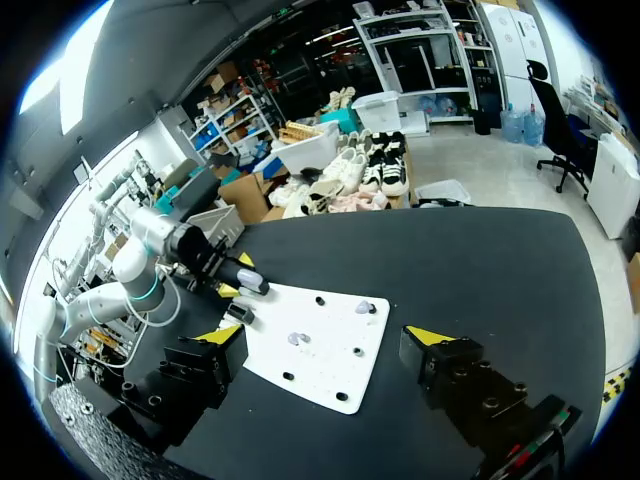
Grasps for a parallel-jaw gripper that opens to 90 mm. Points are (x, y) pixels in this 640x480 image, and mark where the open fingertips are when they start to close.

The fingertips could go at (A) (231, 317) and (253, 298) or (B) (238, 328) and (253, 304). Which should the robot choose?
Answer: B

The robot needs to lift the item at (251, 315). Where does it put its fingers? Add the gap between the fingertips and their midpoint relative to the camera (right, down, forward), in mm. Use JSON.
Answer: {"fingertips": [[239, 327], [251, 305]], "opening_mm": 47, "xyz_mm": [-138, 115, 341]}

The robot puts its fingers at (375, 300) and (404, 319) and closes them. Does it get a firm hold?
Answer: No

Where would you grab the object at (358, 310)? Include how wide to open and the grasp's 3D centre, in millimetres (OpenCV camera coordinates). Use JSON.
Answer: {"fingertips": [[354, 301], [382, 324]], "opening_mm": 54, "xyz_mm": [56, 80, 263]}

